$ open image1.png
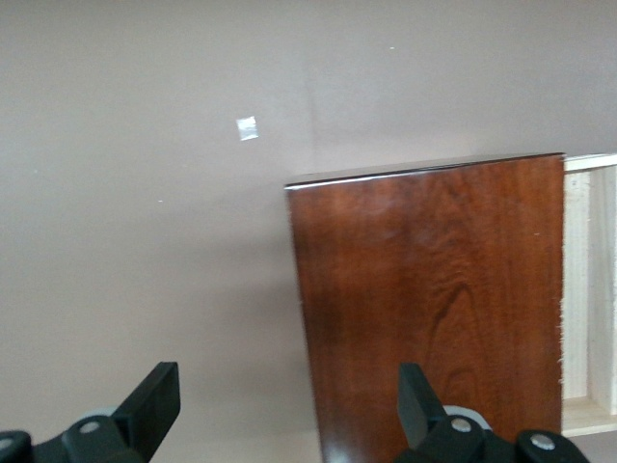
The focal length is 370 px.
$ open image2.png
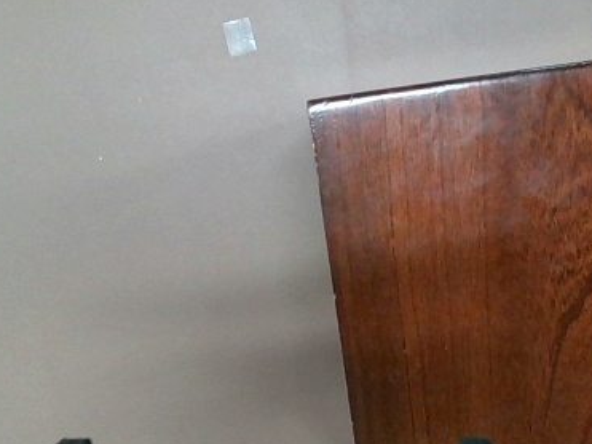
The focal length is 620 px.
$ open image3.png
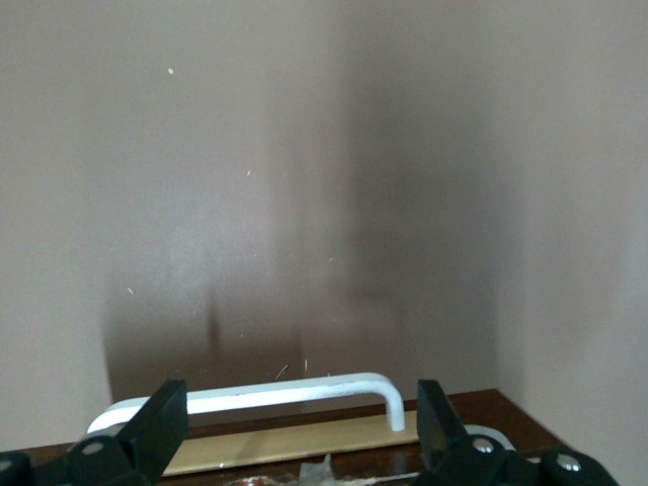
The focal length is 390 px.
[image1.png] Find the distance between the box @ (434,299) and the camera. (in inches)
About 14.1 inches from the camera.
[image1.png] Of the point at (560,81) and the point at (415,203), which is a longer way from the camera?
My answer is the point at (560,81).
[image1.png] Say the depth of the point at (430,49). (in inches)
Its depth is about 20.1 inches.
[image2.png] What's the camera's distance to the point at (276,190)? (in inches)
Its depth is about 22.0 inches.
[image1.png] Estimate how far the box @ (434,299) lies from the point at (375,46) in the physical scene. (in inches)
Best guess: 13.9 inches.
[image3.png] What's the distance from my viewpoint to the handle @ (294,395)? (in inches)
Looks like 8.4 inches.
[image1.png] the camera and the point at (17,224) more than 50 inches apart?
no
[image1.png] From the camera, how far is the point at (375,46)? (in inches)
20.0 inches.
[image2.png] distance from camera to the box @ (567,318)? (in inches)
That's 13.8 inches.
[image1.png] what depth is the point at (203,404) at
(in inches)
That's 23.9 inches.
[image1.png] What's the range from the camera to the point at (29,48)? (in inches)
19.8 inches.
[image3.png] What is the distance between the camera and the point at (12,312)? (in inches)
Roughly 13.0 inches.
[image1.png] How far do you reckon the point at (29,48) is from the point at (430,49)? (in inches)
About 21.5 inches apart.
